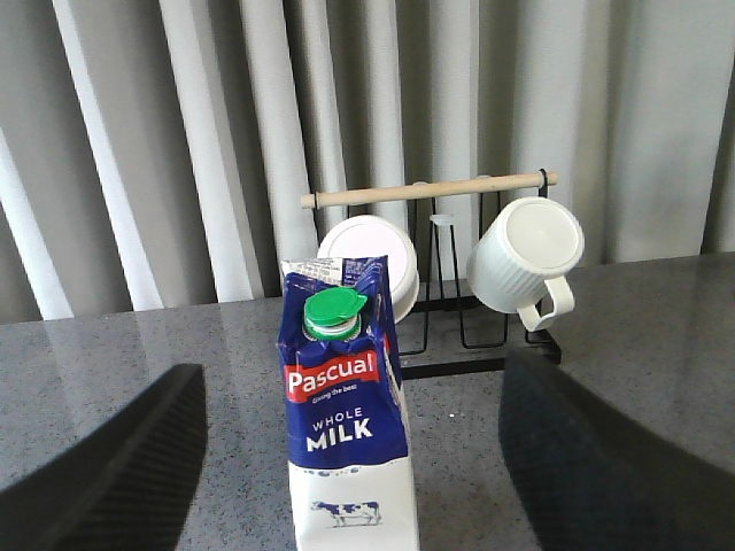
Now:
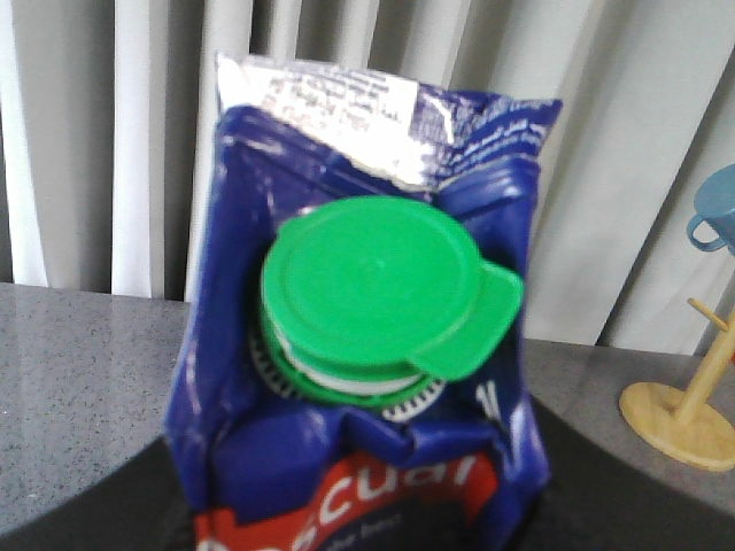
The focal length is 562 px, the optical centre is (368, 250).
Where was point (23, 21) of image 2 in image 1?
[95, 71]
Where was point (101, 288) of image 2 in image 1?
[208, 299]
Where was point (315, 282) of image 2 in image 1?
moved
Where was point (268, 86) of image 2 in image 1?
moved
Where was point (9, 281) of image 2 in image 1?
[130, 310]
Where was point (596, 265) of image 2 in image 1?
[677, 169]
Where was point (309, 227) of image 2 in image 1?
moved
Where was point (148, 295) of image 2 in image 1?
[250, 296]
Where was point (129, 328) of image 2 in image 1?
[240, 325]
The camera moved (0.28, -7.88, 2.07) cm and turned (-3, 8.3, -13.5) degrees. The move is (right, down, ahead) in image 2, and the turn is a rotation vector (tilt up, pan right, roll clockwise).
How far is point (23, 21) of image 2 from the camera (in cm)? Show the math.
Match in image 1: (95, 71)
Lens distortion: small
Corrected for the turn = (95, 71) rotated by (3, -8.3, 13.5) degrees = (39, -54)
Shift in y = -54 - 21 = -75 px
Pixels from centre = -54 - 250 = -304 px
Depth = (focal length * move down - pixels from centre * move ahead) / shift = (562 * (-7.88) - (-304) * 2.07) / (-75) = (-4428.56 - (-629.28)) / (-75) = -3799.28 / (-75) = 50.7 cm
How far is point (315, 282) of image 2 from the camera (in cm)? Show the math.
Match in image 1: it moved, so can't triangulate
Depth ≈ 7.2 cm
